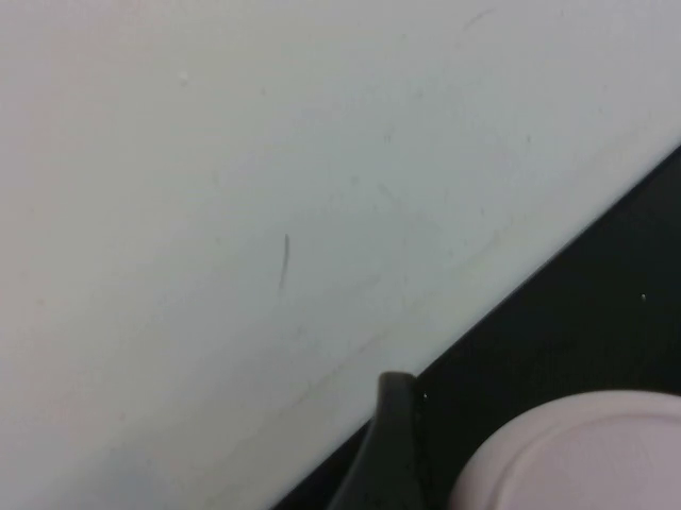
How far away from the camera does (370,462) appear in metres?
0.088

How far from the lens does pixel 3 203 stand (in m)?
0.179

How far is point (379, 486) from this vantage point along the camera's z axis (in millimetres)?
84

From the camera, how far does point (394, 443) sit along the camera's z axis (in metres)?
0.093
